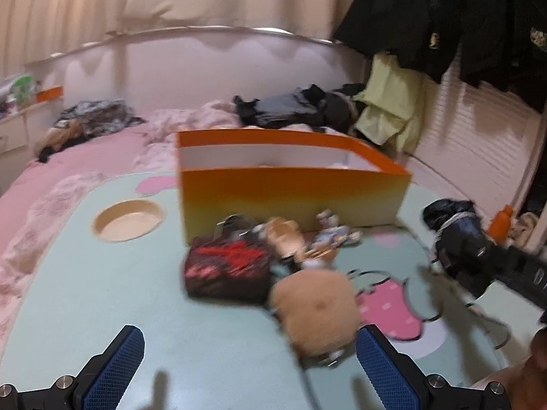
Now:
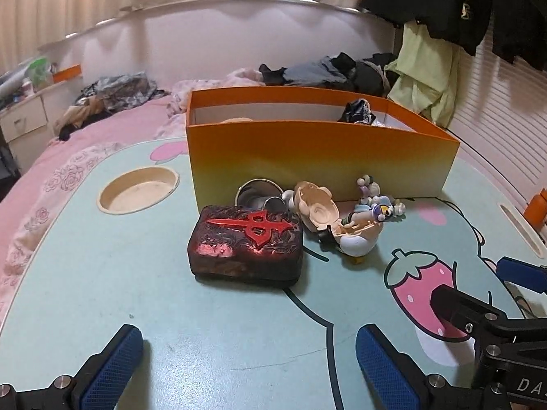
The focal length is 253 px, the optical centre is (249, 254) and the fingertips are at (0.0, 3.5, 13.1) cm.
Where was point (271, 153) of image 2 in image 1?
[246, 195]
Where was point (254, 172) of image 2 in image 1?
[233, 209]
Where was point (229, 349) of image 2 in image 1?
[217, 354]
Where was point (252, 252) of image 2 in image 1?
[233, 274]
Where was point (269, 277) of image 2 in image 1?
[246, 295]
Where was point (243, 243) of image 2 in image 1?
[226, 267]
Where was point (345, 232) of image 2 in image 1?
[307, 258]
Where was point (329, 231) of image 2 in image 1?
[292, 258]
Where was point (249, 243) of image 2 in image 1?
[230, 267]
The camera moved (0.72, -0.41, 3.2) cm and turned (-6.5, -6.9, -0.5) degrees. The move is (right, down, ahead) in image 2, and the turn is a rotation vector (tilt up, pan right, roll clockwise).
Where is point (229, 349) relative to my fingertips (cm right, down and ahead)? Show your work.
In image 1: (217, 354)
Lens distortion: small
Without the rotation = (217, 354) rotated by (6.5, 6.9, 0.5) degrees = (248, 321)
Parallax in y = 321 − 349 = -28 px
Pixels from centre = 321 − 254 = 67 px
Depth = (focal length × move down − pixels from centre × move ahead) ÷ parallax = (253 × (-0.41) − 67 × 3.2) ÷ (-28) = (-103.73 − 214.4) ÷ (-28) = -318.13 ÷ (-28) = 11.4 cm
Right of the camera ≈ -1.0 cm
Down from the camera ≈ 4.5 cm
From the fingertips = (right, down, depth) − fingertips = (-1.0, 4.5, 11.4) − (0.0, 3.5, 13.1) = (-1.0, 1.0, -1.7) cm
Between the fingers? yes
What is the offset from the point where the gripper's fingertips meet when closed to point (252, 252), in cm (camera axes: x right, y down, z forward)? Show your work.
In image 1: (233, 274)
Lens distortion: small
Without the rotation = (233, 274) rotated by (6.5, 6.9, 0.5) degrees = (263, 245)
Parallax in x = 263 − 252 = 11 px
Pixels from centre = 263 − 249 = 14 px
Depth = (focal length × move right − pixels from centre × move ahead) ÷ parallax = (253 × 0.72 − 14 × 3.2) ÷ 11 = (182.16 − 44.8) ÷ 11 = 137.36 ÷ 11 = 12.5 cm
Right of the camera = (x − centre x) × depth ÷ focal length = (252 − 249) × 12.5 ÷ 253 = 0.1 cm
Down from the camera = (y − centre y) × depth ÷ focal length = (252 − 254) × 12.5 ÷ 253 = -0.1 cm
From the fingertips = (right, down, depth) − fingertips = (0.1, -0.1, 12.5) − (0.0, 3.5, 13.1) = (0.1, -3.6, -0.6) cm
Between the fingers? no
